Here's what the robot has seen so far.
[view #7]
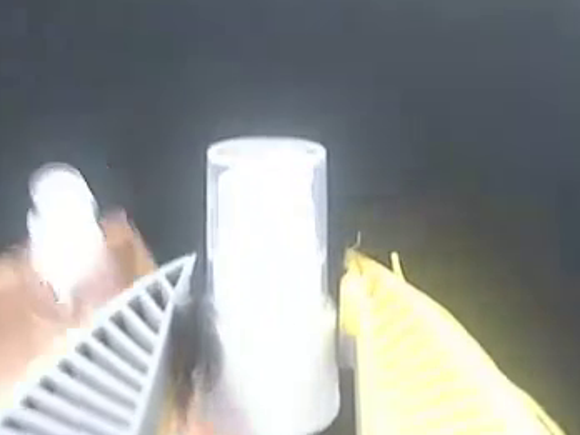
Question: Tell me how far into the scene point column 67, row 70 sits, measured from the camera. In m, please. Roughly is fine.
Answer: 0.50

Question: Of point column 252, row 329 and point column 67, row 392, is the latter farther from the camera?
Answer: No

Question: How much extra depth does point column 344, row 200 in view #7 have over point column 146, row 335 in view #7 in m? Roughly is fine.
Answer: 0.36

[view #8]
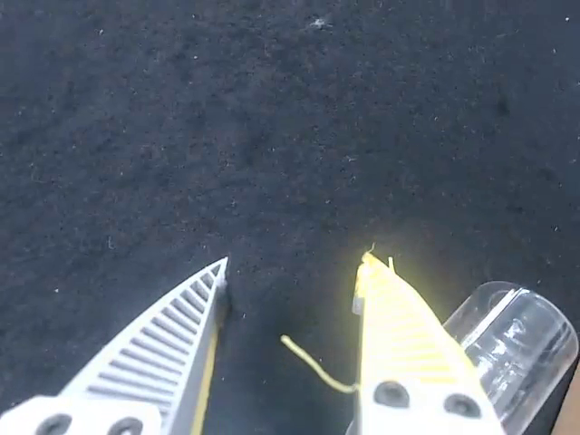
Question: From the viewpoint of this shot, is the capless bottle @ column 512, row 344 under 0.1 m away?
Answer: No

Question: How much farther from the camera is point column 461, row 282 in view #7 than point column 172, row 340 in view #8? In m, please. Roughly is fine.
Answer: 0.36

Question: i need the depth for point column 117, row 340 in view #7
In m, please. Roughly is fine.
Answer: 0.11

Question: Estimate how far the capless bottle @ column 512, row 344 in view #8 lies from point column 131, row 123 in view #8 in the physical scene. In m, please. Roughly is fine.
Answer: 0.18

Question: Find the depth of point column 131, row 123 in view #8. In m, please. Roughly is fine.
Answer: 0.19

